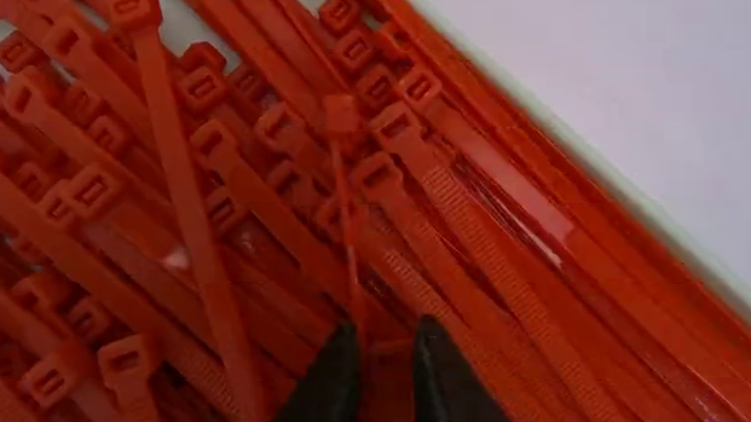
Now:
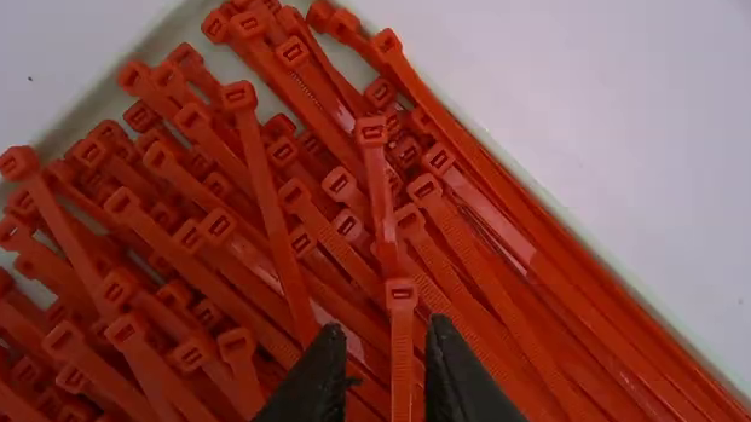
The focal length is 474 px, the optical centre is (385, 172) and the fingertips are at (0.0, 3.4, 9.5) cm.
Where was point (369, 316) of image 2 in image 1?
[319, 311]
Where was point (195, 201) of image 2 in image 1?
[74, 157]
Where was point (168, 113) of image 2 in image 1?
[40, 36]
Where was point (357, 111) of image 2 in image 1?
[310, 38]
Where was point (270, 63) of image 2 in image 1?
out of view
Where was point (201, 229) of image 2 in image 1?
[64, 194]
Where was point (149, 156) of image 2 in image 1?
[10, 96]
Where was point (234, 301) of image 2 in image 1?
[129, 298]
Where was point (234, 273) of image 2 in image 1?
[125, 258]
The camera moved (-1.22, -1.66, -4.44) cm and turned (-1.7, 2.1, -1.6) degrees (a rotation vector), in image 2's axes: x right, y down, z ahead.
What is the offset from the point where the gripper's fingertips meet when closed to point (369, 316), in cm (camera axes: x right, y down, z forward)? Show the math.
In image 1: (319, 311)
Lens distortion: small
Corrected for the turn = (319, 311) rotated by (1.7, -2.1, 1.6) degrees = (298, 295)
Shift in x = 298 − 369 = -71 px
Pixels from centre = 298 − 385 = -87 px
Depth = (focal length × move right − pixels from centre × move ahead) / shift = (474 × (-1.22) − (-87) × (-4.44)) / (-71) = (-578.28 − 386.28) / (-71) = -964.56 / (-71) = 13.6 cm
Right of the camera = (x − centre x) × depth / focal length = (369 − 385) × 13.6 / 474 = -0.5 cm
Down from the camera = (y − centre y) × depth / focal length = (316 − 172) × 13.6 / 474 = 4.1 cm
Offset = (right, down, depth) − fingertips = (-0.5, 4.1, 13.6) − (0.0, 3.4, 9.5) = (-0.5, 0.7, 4.1) cm
Would the fingertips close on that exact spot? no
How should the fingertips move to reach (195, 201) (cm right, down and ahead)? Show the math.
In image 1: (74, 157)
Lens distortion: small
Corrected for the turn = (74, 157) rotated by (1.7, -2.1, 1.6) degrees = (49, 133)
Shift in x = 49 − 195 = -146 px
Pixels from centre = 49 − 385 = -336 px
Depth = (focal length × move right − pixels from centre × move ahead) / shift = (474 × (-1.22) − (-336) × (-4.44)) / (-146) = (-578.28 − 1491.84) / (-146) = -2070.12 / (-146) = 14.2 cm
Right of the camera = (x − centre x) × depth / focal length = (195 − 385) × 14.2 / 474 = -5.7 cm
Down from the camera = (y − centre y) × depth / focal length = (201 − 172) × 14.2 / 474 = 0.9 cm
Offset = (right, down, depth) − fingertips = (-5.7, 0.9, 14.2) − (0.0, 3.4, 9.5) = (-5.7, -2.5, 4.7) cm
Would the fingertips close on that exact spot? no
